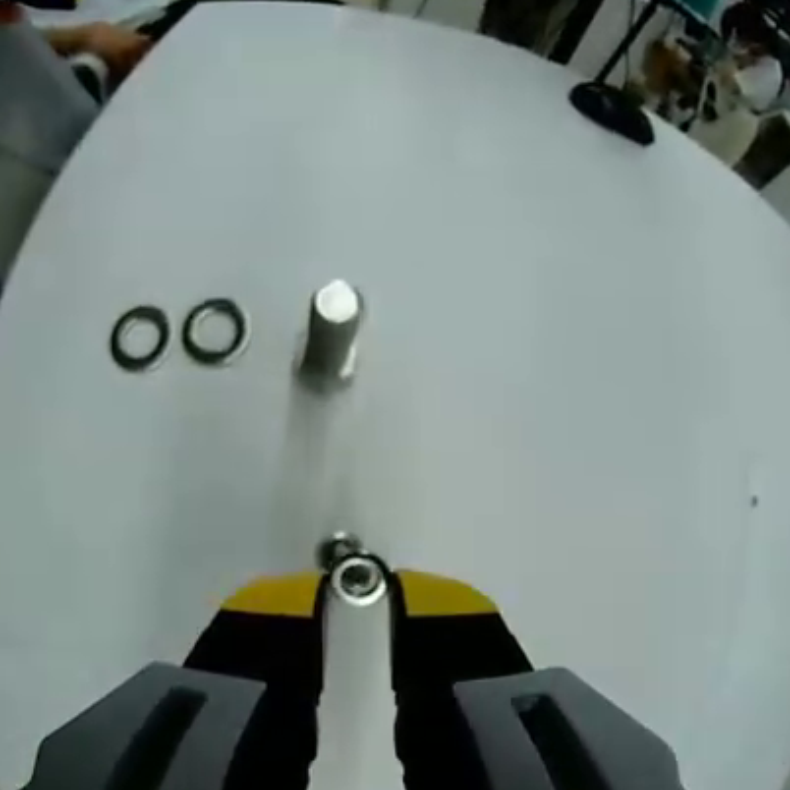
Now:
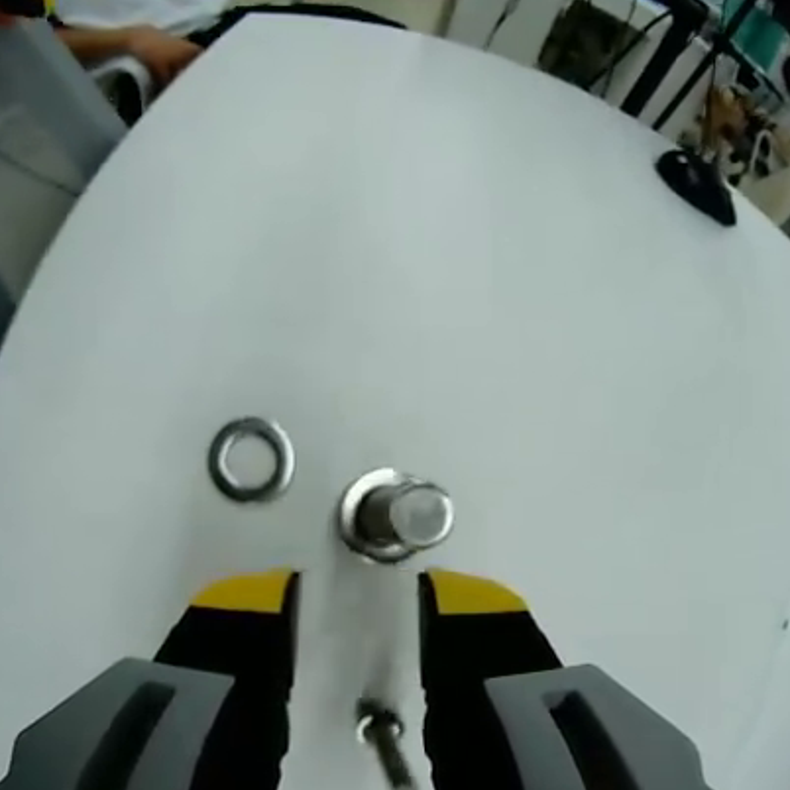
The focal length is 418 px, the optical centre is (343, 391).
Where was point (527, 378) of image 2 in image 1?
[451, 266]
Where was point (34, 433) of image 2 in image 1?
[38, 355]
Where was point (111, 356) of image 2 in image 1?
[103, 282]
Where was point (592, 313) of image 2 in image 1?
[509, 216]
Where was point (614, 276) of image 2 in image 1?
[529, 188]
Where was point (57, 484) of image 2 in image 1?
[60, 392]
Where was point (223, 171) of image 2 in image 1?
[186, 134]
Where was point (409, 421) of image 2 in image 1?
hidden
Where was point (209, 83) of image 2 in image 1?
[168, 67]
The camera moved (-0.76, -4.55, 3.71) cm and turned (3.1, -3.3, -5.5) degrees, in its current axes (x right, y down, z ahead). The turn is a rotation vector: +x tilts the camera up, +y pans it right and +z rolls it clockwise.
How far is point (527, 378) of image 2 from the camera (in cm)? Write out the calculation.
Same point in image 1: (451, 266)
Lens distortion: too large to triangulate
Estimated depth ≈ 18.5 cm
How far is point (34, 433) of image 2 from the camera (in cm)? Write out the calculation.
Same point in image 1: (38, 355)
Lens distortion: too large to triangulate
Estimated depth ≈ 16.0 cm
